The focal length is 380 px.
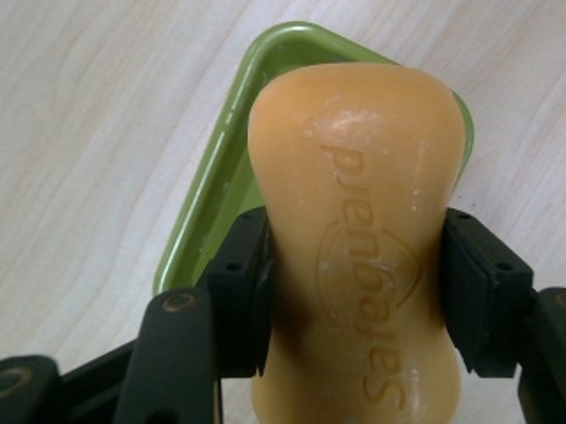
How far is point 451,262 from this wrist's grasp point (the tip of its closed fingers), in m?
0.04

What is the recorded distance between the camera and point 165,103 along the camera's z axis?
175 mm

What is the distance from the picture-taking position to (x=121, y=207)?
0.18 meters

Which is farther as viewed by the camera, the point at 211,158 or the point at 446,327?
the point at 211,158

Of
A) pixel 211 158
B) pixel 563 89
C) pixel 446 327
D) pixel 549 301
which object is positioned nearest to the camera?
pixel 549 301

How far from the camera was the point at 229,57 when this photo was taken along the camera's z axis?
0.568ft

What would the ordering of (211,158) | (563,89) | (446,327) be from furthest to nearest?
1. (563,89)
2. (211,158)
3. (446,327)

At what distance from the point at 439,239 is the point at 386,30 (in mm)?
124

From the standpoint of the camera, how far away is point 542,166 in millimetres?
175

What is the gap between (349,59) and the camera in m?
0.14

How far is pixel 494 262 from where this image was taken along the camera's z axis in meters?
0.07

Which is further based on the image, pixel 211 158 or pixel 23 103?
pixel 23 103

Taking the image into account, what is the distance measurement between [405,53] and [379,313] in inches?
5.39

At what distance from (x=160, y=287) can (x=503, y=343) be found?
0.12 meters

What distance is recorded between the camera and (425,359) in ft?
0.27

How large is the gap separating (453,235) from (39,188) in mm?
177

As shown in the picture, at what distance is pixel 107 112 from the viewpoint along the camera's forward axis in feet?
0.58

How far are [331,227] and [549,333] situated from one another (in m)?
0.04

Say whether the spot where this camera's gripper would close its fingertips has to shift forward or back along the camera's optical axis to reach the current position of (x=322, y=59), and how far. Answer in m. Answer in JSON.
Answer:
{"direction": "forward", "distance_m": 0.037}

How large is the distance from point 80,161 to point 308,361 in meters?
0.15

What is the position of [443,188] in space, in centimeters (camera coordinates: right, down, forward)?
(3.4, -0.5, 7.9)

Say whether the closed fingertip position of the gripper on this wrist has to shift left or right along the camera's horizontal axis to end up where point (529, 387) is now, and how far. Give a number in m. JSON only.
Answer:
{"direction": "right", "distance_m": 0.025}

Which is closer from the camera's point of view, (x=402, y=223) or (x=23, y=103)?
(x=402, y=223)

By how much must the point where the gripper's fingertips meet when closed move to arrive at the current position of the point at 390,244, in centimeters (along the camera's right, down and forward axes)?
(0.2, 0.0, -3.4)

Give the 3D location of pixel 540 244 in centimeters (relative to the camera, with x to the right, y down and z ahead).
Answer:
(12.7, 1.6, 17.9)

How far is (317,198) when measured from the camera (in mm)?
78

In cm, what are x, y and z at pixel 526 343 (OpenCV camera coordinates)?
(4.5, 2.4, 6.7)
